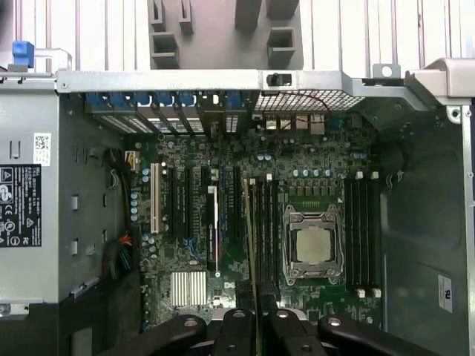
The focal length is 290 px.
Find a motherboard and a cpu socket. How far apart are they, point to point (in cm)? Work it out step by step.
Motherboard: at (274, 203), depth: about 37.6 cm
Cpu socket: at (312, 251), depth: about 37.0 cm
Gap in the image plane: about 7.7 cm
Depth gap = 37.6 - 37.0 = 0.6 cm
Distance = sqrt(gap in the image plane^2 + depth gap^2) = sqrt(7.7^2 + 0.6^2) = 7.7 cm
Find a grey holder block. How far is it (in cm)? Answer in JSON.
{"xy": [280, 42], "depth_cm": 38.1}
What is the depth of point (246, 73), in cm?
22.9
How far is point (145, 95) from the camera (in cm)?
25.3
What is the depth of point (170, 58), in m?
0.363
